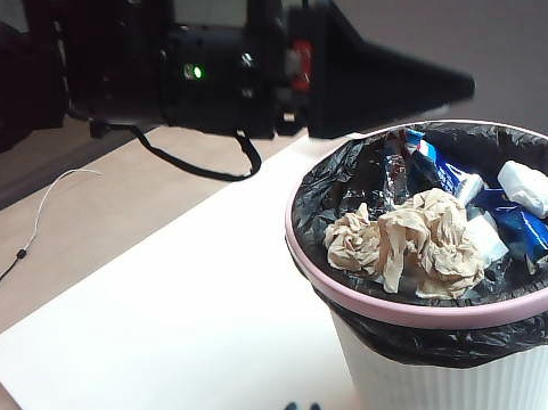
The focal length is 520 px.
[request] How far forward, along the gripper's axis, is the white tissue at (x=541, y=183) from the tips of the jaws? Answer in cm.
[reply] 28.9 cm
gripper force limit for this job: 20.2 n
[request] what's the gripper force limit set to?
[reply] the gripper force limit is set to 20.2 n.
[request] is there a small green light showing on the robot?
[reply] yes, a green light is on
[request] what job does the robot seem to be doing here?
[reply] putting trash in a bin
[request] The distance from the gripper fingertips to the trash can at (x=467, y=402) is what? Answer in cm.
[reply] 32.7 cm
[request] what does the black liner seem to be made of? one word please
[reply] plastic
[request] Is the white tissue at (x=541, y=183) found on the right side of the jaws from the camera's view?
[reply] yes
